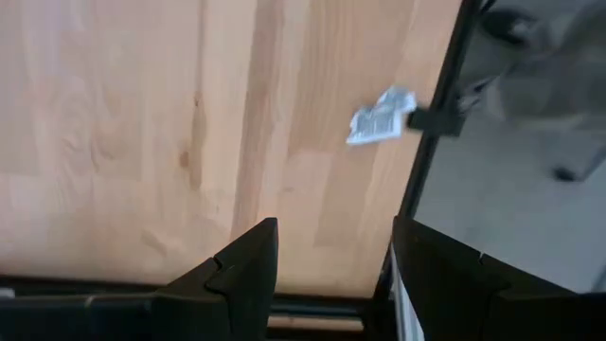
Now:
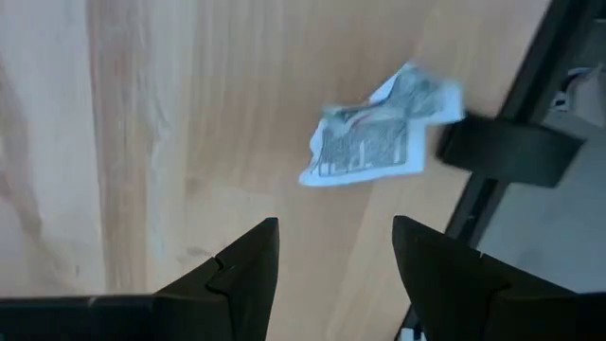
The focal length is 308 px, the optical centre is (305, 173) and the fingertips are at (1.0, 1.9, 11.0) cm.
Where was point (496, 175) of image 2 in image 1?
[433, 133]
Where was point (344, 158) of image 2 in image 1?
[367, 129]
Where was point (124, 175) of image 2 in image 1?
[254, 148]
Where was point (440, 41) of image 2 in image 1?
[404, 76]
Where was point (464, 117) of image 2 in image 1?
[416, 108]
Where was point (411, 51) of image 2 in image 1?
[393, 80]
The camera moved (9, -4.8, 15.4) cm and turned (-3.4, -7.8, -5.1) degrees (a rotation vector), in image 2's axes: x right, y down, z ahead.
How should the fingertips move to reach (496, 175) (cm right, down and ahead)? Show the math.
Match in image 1: (433, 133)
Lens distortion: small
Without the rotation = (433, 133) rotated by (3.4, 7.8, 5.1) degrees = (491, 125)
Shift in y = 125 - 175 = -50 px
Pixels from centre = 125 - 173 = -48 px
Depth = (focal length * move down - pixels from centre * move ahead) / shift = (308 * (-4.8) - (-48) * 15.4) / (-50) = (-1478.4 - (-739.2)) / (-50) = -739.2 / (-50) = 14.8 cm
Right of the camera = (x - centre x) * depth / focal length = (496 - 305) * 14.8 / 308 = 9.2 cm
Down from the camera = (y - centre y) * depth / focal length = (175 - 173) * 14.8 / 308 = 0.1 cm
Offset = (right, down, depth) - fingertips = (9.2, 0.1, 14.8) - (1.0, 1.9, 11.0) = (8.2, -1.8, 3.8) cm
Is that point where the fingertips would close? no
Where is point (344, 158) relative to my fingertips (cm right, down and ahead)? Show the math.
Match in image 1: (367, 129)
Lens distortion: small
Without the rotation = (367, 129) rotated by (3.4, 7.8, 5.1) degrees = (418, 116)
Shift in x = 418 - 344 = 74 px
Pixels from centre = 418 - 305 = 113 px
Depth = (focal length * move right - pixels from centre * move ahead) / shift = (308 * 9 - 113 * 15.4) / 74 = (2772 - 1740.2) / 74 = 1031.8 / 74 = 13.9 cm
Right of the camera = (x - centre x) * depth / focal length = (344 - 305) * 13.9 / 308 = 1.8 cm
Down from the camera = (y - centre y) * depth / focal length = (158 - 173) * 13.9 / 308 = -0.7 cm
Offset = (right, down, depth) - fingertips = (1.8, -0.7, 13.9) - (1.0, 1.9, 11.0) = (0.8, -2.6, 2.9) cm
Is that point where the fingertips would close? no
